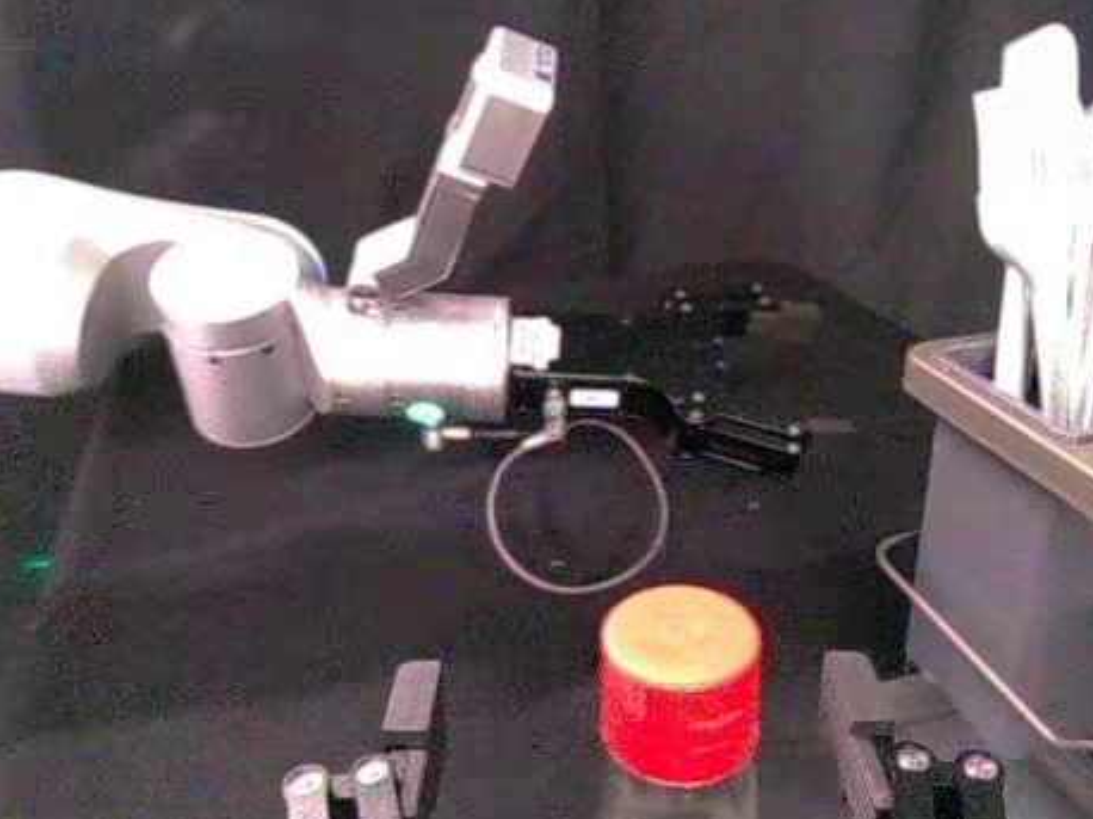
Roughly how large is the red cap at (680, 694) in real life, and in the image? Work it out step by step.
Actual size ~ 3.5 cm
Opposite edges: (680, 586), (680, 784)
Size in pixels = 784 - 586 = 198 px
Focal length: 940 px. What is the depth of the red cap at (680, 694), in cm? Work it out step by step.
Distance = focal length * actual size / size in pixels = 940 * 3.5 / 198 = 16.6 cm
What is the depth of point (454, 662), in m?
0.413
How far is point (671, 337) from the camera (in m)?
0.430
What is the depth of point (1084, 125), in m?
0.273
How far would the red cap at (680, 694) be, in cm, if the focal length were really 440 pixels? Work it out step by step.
Distance = focal length * actual size / size in pixels = 440 * 3.5 / 198 = 7.8 cm
